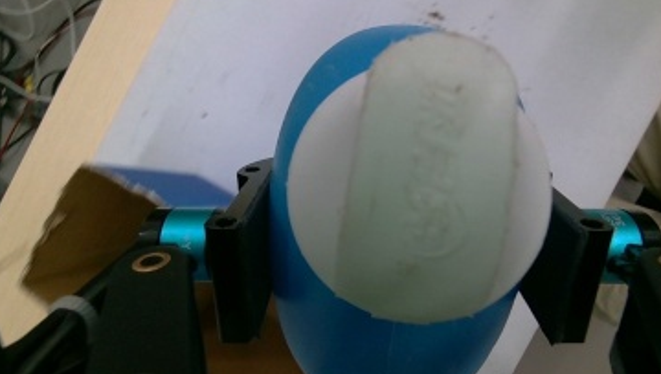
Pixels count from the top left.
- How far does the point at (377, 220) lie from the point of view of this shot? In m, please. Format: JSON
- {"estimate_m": 0.061}
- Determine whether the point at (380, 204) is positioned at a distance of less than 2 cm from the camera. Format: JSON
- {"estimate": false}
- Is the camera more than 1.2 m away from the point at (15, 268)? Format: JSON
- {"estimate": false}
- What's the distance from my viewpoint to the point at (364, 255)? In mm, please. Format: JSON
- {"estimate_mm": 63}
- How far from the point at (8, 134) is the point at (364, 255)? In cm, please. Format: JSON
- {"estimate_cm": 149.0}
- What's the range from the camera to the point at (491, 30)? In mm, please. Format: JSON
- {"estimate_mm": 394}
